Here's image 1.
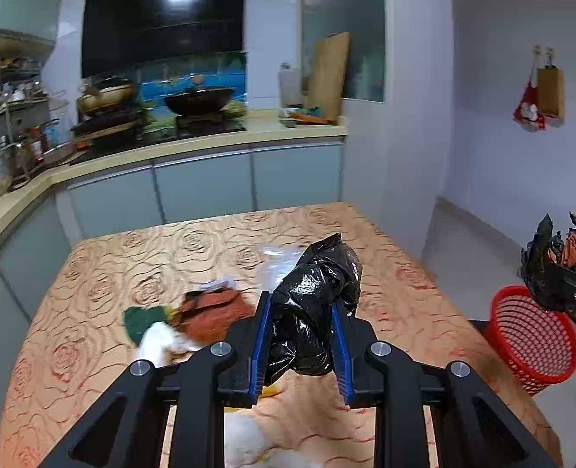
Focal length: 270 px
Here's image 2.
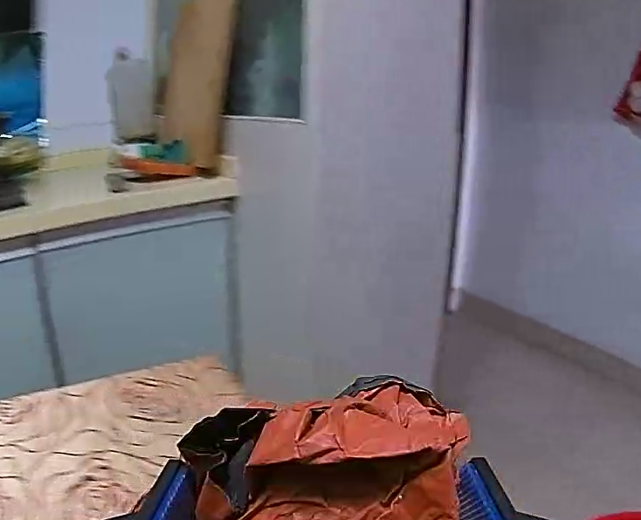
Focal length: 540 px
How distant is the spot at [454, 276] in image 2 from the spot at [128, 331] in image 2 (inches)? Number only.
69.3
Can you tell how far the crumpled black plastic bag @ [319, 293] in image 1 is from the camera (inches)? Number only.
4.3
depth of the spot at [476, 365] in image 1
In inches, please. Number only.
8.9
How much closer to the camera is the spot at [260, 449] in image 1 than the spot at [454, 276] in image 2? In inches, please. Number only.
89.9
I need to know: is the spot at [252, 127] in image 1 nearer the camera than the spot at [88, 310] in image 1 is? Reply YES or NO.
NO
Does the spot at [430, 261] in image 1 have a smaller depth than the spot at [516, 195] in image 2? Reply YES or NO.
YES
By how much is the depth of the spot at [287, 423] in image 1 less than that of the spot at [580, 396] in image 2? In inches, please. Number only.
59.8
